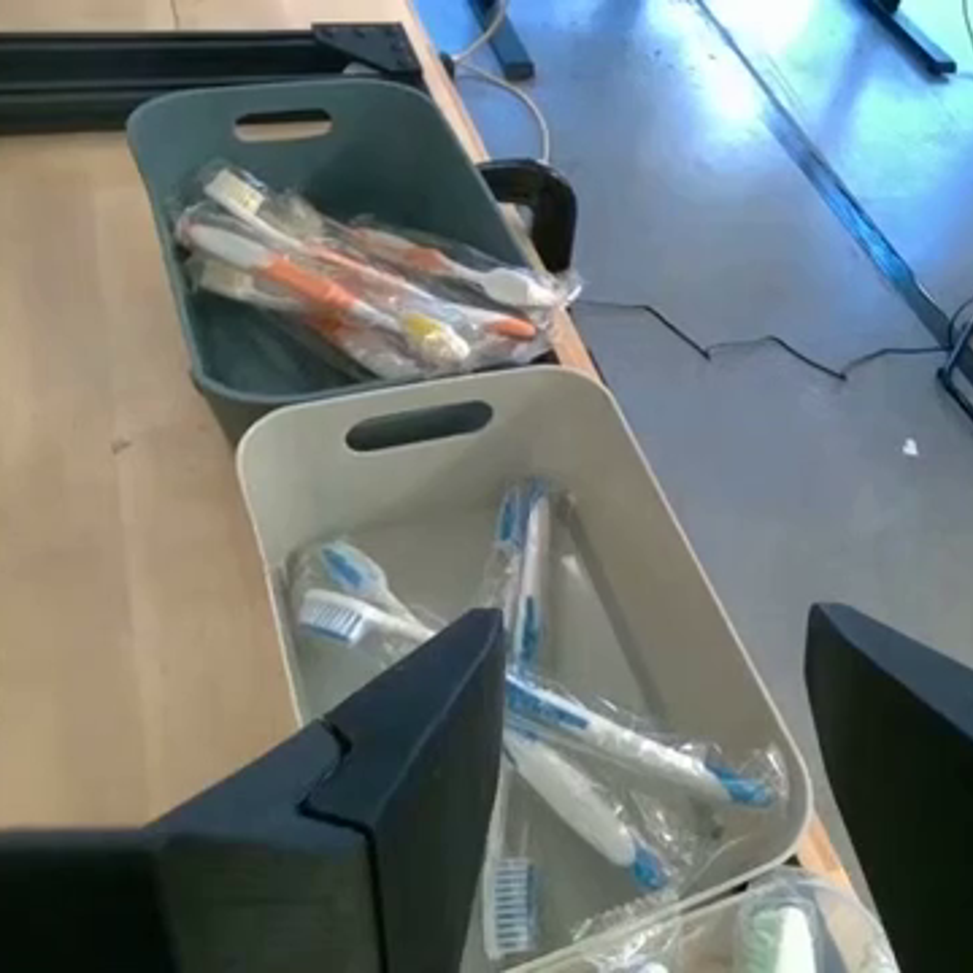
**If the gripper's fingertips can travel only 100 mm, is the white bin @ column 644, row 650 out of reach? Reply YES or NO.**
YES

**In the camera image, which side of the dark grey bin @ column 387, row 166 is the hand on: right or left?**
right

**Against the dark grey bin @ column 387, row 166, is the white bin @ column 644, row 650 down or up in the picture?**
down

